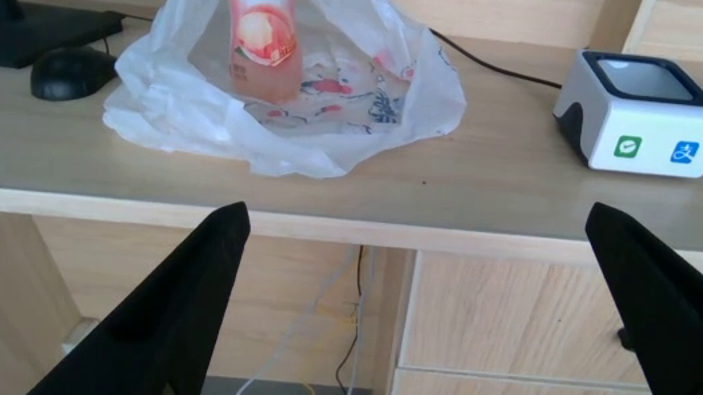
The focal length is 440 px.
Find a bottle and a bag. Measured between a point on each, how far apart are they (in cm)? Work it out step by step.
Bottle: at (266, 59), depth ≈ 39.3 cm
Bag: at (382, 100), depth ≈ 38.5 cm
Offset in the image plane ≈ 11.2 cm
Depth offset = 39.3 − 38.5 = 0.8 cm
Distance = √(offset in the image plane² + depth offset²) = √(11.2² + 0.8²) = 11.2 cm
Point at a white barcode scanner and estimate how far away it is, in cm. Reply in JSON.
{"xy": [643, 123], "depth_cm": 32.9}
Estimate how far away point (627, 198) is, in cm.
31.7
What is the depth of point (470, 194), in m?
0.309
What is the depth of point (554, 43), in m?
0.635
